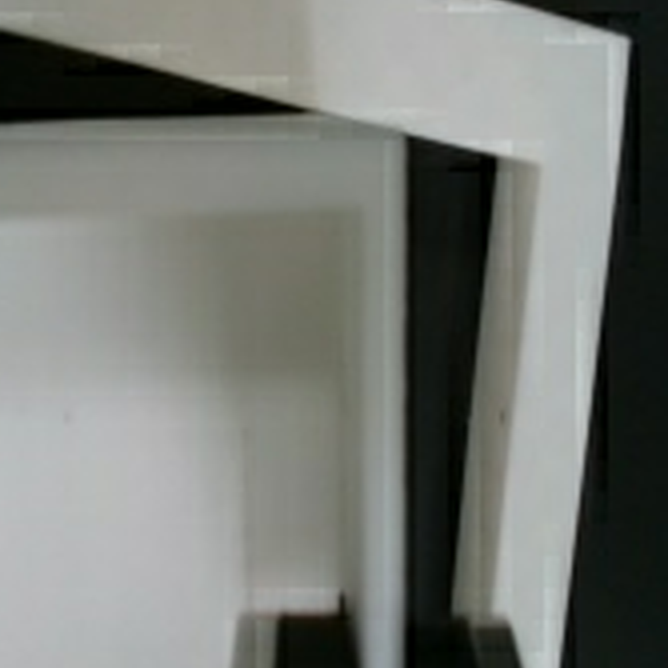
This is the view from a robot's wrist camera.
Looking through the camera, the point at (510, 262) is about 174 mm away.
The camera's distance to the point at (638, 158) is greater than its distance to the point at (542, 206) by 31 mm.
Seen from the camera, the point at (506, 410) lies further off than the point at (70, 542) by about 28 mm.
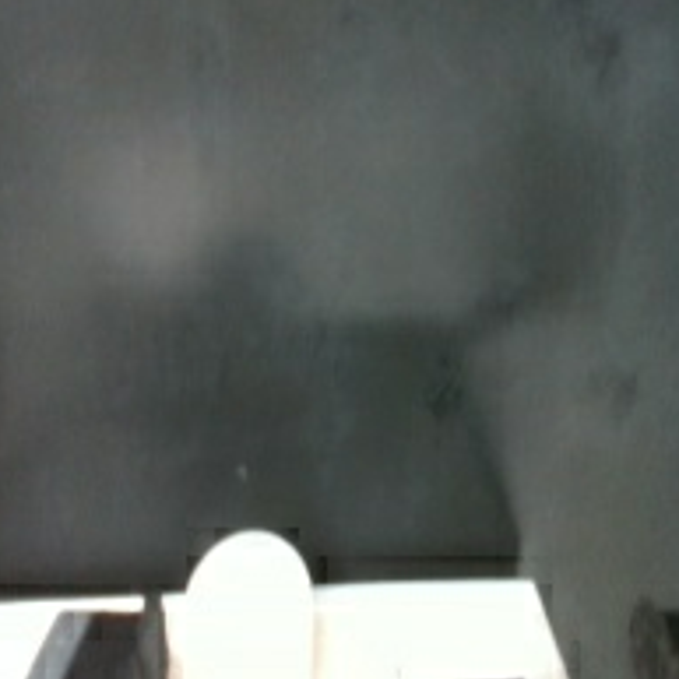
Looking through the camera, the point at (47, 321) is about 97 mm away.
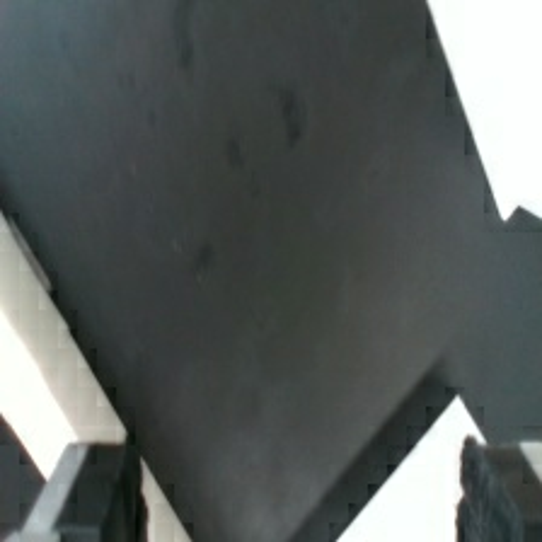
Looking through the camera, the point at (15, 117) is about 183 mm away.
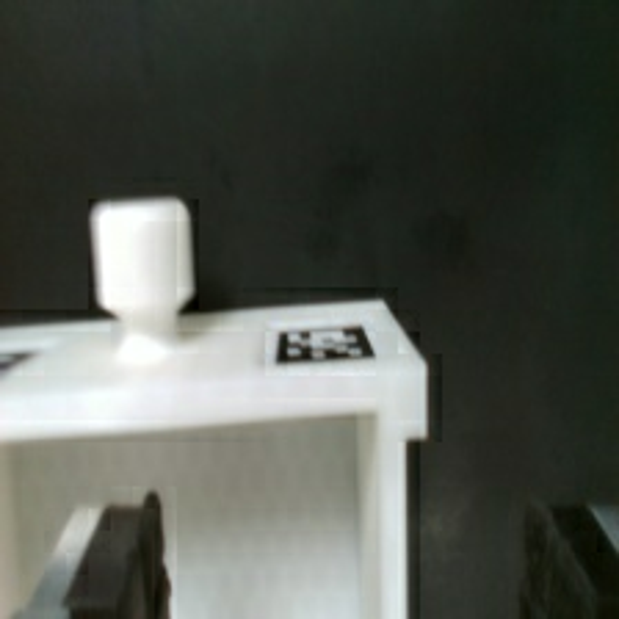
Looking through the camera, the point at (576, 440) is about 132 mm away.
